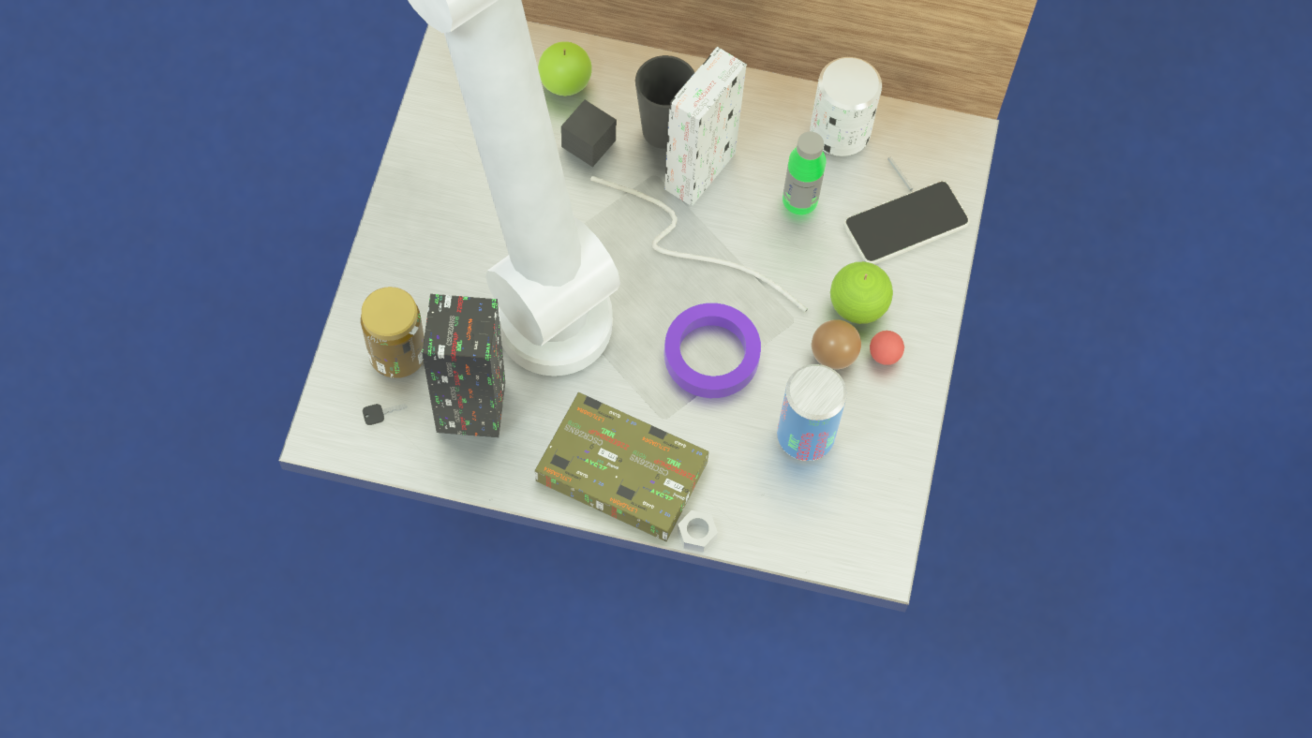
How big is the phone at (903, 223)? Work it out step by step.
Real size ≈ 14.0 cm
Edges: (853, 243), (959, 201)
Size in the image = √((959 − 853)² + (243 − 201)²) = 114 px
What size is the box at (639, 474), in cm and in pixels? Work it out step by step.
Real size ≈ 16.6 cm
Edges: (554, 434), (689, 497)
Size in the image = √((689 − 554)² + (497 − 434)²) = 149 px
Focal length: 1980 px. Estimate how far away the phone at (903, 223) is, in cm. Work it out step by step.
Depth = focal length × real size / size in the image = 1980 × 14.0 / 114 = 243.2 cm
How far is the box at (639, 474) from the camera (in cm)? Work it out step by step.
Depth = focal length × real size / size in the image = 1980 × 16.6 / 149 = 220.6 cm
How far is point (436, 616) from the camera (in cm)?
286.5
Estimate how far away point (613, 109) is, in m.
2.42
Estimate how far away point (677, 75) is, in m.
2.35
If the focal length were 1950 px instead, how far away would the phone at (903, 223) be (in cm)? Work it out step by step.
Depth = focal length × real size / size in the image = 1950 × 14.0 / 114 = 239.5 cm
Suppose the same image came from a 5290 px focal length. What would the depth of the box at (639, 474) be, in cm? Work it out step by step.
Depth = focal length × real size / size in the image = 5290 × 16.6 / 149 = 589.4 cm
